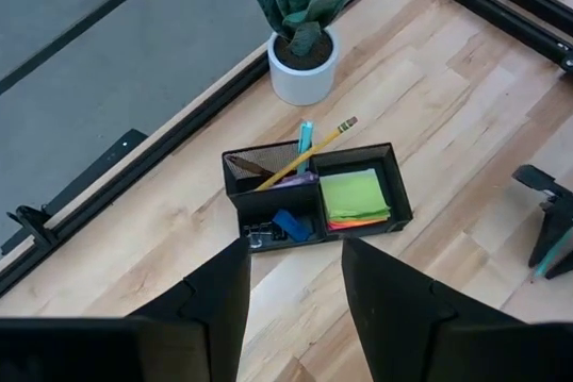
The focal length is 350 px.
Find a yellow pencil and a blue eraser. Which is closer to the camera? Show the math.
Yellow pencil: at (344, 127), depth ≈ 34.8 cm
Blue eraser: at (292, 227), depth ≈ 44.2 cm
Compare the depths: 34.8 < 44.2
Answer: yellow pencil
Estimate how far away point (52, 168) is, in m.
1.532
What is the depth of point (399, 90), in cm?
51.5
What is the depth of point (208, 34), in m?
1.689
